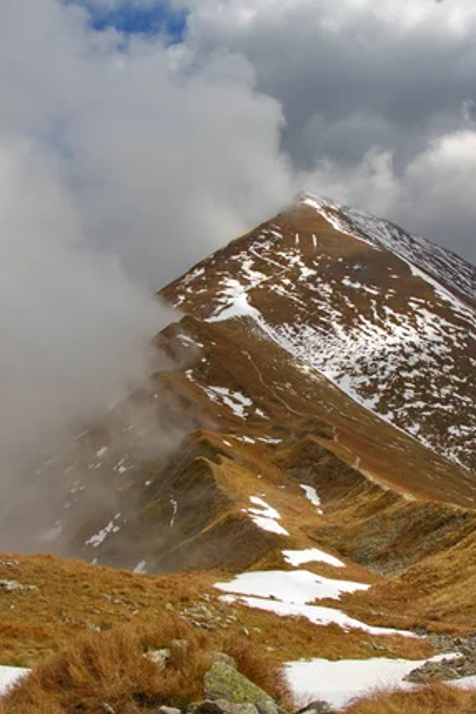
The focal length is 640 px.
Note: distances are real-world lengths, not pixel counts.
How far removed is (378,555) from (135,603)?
118 ft

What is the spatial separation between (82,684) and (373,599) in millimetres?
30817

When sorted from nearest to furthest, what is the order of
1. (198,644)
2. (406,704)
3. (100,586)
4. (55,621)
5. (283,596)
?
1. (406,704)
2. (198,644)
3. (55,621)
4. (100,586)
5. (283,596)

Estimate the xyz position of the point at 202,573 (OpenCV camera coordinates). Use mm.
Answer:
(-2326, 14426, 42071)

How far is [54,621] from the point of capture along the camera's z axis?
18.6 m

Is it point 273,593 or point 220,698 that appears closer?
point 220,698

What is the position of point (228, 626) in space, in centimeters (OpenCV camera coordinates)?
(-30, 949, 2225)

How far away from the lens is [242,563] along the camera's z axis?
4897 centimetres

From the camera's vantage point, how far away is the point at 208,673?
10338 millimetres

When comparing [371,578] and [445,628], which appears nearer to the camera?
[445,628]

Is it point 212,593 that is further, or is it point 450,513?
point 450,513

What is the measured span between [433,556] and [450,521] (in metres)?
5.47

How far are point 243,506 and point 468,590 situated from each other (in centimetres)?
2830

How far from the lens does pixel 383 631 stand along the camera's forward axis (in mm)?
28063

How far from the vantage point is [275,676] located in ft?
37.8

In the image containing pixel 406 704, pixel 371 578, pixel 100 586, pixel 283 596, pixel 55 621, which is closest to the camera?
pixel 406 704

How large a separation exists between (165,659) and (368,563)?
45.5 m

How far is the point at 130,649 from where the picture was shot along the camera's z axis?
10716 millimetres

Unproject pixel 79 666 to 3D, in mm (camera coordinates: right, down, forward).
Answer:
(-2574, 5077, 10449)

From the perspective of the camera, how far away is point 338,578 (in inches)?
1724

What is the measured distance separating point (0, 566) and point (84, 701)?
1727 cm

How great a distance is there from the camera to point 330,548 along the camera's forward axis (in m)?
56.6

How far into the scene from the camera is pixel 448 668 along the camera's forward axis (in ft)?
58.4
